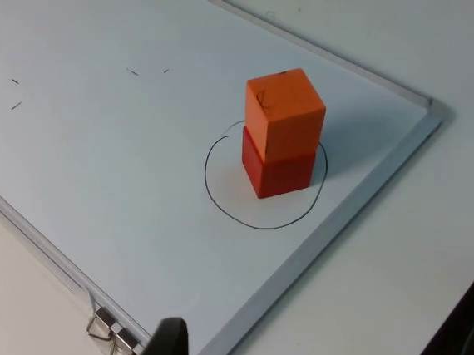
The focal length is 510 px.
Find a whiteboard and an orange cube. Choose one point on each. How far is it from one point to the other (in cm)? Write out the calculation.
Whiteboard: pixel (86, 150), depth ~ 52.4 cm
Orange cube: pixel (284, 107), depth ~ 40.5 cm
Gap in the image plane ~ 18.7 cm
Depth gap = 52.4 - 40.5 = 11.9 cm
Straight-line distance = sqrt(gap in the image plane**2 + depth gap**2) = sqrt(18.7**2 + 11.9**2) = 22.2 cm
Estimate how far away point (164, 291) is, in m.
0.426
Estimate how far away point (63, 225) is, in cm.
47.1
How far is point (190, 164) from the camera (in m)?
0.508
